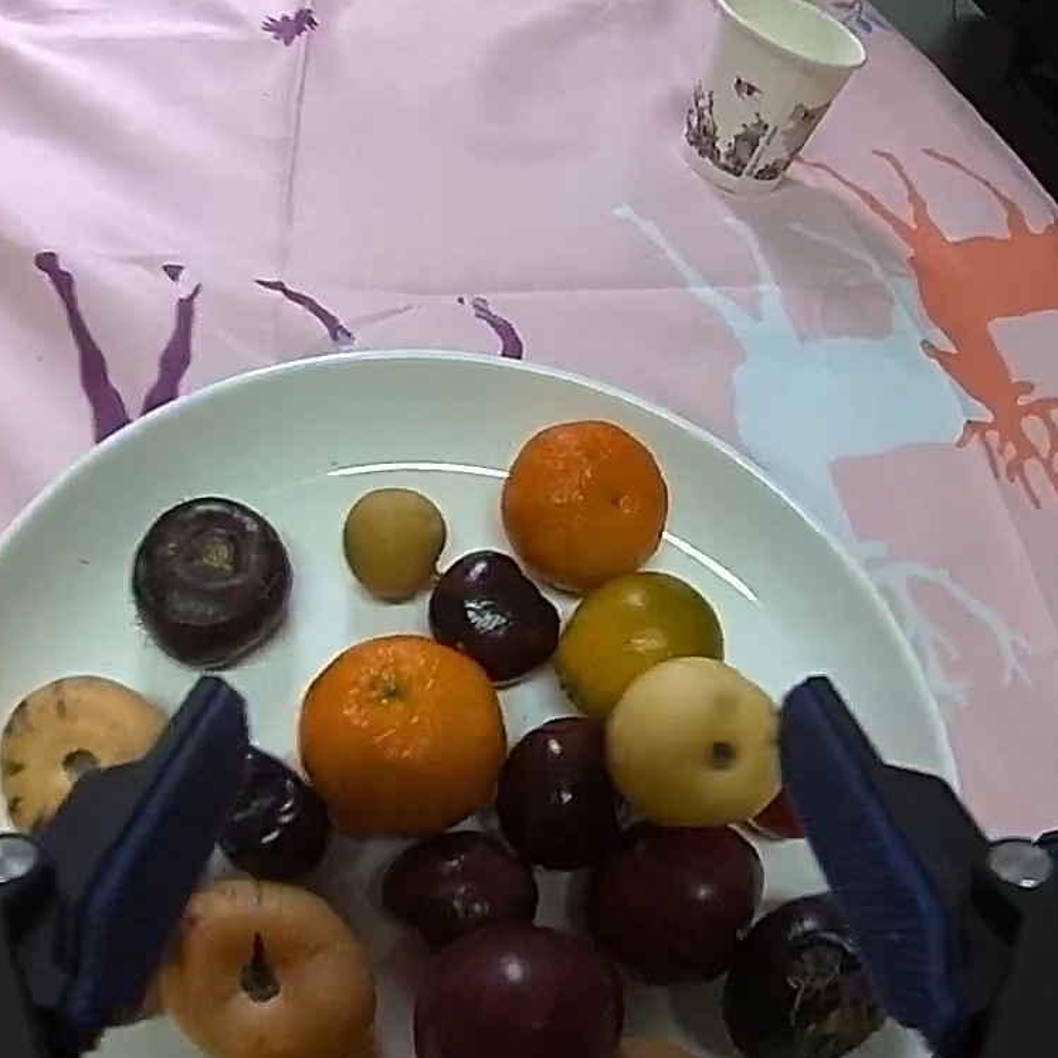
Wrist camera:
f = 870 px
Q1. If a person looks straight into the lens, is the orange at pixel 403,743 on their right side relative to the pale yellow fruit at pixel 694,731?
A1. yes

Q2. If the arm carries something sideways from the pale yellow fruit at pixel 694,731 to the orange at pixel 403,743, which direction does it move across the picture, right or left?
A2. left

